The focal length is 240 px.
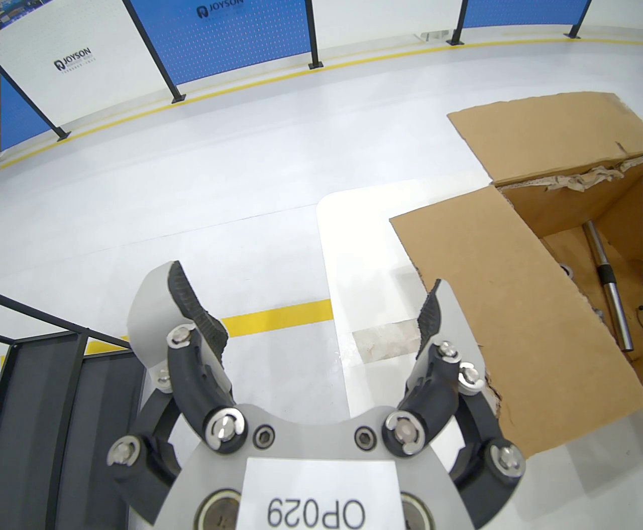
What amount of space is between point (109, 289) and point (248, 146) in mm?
1317

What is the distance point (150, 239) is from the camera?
55.83 inches

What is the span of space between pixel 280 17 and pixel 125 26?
133.4cm

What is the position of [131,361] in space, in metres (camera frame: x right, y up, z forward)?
(-0.802, -0.397, 1.030)

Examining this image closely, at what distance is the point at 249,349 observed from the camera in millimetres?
1020

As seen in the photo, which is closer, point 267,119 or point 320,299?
point 320,299

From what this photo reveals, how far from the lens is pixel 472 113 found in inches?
12.48

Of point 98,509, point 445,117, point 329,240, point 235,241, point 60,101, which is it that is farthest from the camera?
point 60,101

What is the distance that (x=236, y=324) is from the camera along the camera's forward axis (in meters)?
1.085

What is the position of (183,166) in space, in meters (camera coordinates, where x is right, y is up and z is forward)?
(-0.959, 0.785, 1.750)

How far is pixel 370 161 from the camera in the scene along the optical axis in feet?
4.981

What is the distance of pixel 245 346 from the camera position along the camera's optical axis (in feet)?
3.382

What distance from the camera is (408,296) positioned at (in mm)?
372

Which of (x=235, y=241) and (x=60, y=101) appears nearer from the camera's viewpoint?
(x=235, y=241)

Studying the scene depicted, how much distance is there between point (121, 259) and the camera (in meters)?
1.370

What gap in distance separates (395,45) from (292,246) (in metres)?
2.607

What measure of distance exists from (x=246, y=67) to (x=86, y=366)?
282.2cm

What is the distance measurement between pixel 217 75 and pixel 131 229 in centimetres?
192.4

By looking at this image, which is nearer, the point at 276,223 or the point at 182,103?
the point at 276,223

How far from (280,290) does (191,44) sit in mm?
2525

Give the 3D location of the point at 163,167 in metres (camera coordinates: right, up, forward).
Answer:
(-1.136, 0.801, 1.783)

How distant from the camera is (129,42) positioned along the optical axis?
6.295 ft

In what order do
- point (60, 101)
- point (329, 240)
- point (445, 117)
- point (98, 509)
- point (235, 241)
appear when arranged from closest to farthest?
point (329, 240) < point (98, 509) < point (235, 241) < point (445, 117) < point (60, 101)
